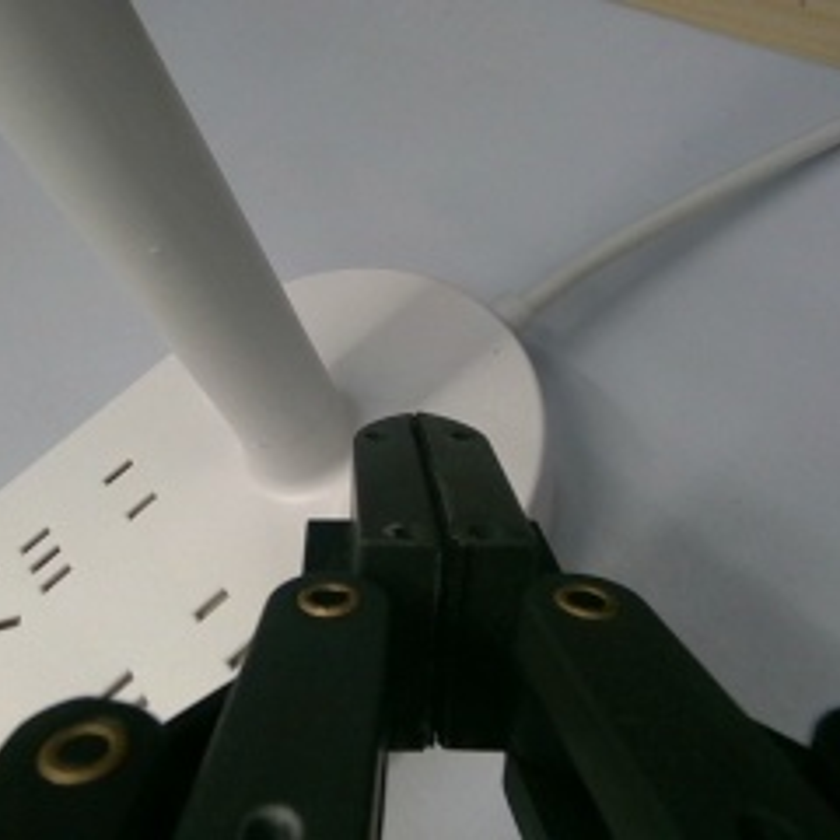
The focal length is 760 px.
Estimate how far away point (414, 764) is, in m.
0.15
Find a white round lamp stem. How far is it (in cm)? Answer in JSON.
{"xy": [54, 61], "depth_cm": 8.4}
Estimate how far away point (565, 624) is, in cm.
6.6
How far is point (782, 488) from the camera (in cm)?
16.1
